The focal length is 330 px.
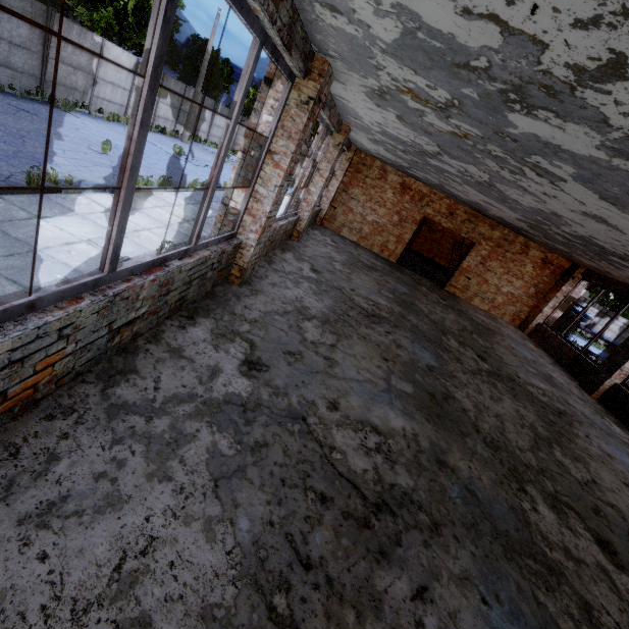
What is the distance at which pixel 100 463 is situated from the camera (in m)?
2.07

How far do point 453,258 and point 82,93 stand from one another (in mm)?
22528

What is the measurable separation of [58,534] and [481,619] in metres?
2.82

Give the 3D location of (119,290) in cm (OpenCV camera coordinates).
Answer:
(-151, -19, 250)

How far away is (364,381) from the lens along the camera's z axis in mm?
4441

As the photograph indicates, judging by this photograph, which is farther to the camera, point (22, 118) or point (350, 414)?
point (22, 118)

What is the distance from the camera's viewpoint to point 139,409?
8.27 ft

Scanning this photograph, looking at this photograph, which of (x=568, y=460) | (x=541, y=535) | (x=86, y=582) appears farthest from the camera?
(x=568, y=460)

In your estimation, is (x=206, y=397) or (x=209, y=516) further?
(x=206, y=397)

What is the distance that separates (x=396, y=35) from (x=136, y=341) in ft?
11.2

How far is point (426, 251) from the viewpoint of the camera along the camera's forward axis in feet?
73.4

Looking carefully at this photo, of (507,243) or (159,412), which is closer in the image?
(159,412)

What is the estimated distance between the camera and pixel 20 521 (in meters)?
1.67

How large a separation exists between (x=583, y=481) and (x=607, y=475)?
1023 mm

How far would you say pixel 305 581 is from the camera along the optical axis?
2.05 m

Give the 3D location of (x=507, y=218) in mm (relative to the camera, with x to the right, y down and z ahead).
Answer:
(5854, -2921, 9993)

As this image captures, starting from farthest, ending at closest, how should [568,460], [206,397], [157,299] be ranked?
[568,460]
[157,299]
[206,397]

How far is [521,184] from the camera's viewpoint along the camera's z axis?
16.3ft

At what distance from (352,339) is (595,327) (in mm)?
45634

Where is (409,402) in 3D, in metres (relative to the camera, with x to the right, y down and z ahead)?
(1.31, 1.21, 4.53)

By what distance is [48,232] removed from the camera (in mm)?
6206

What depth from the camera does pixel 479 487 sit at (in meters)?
3.64

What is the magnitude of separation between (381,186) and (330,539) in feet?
42.6
